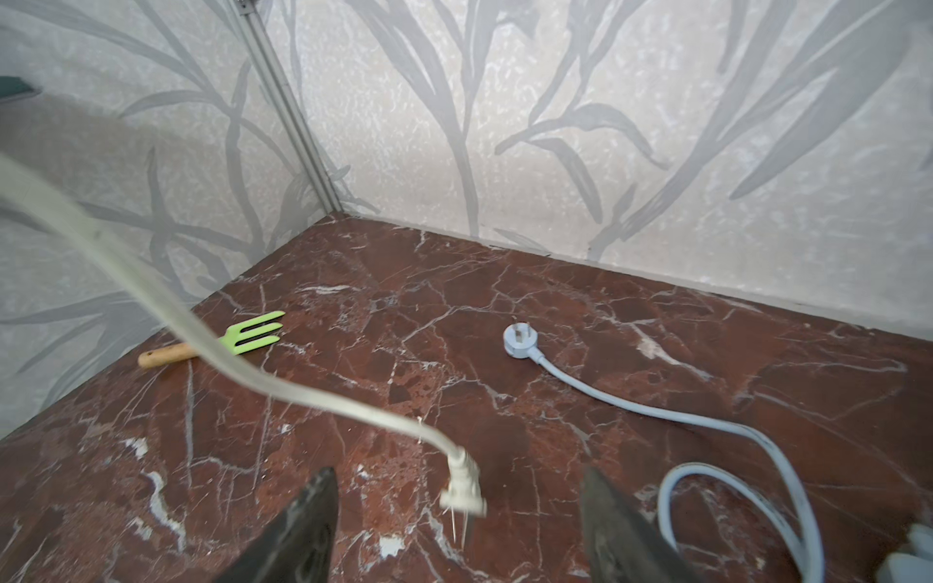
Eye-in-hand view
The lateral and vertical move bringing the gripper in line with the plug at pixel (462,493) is 0 inches to the right and 7 inches down.
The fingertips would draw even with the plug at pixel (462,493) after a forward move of 4 inches.
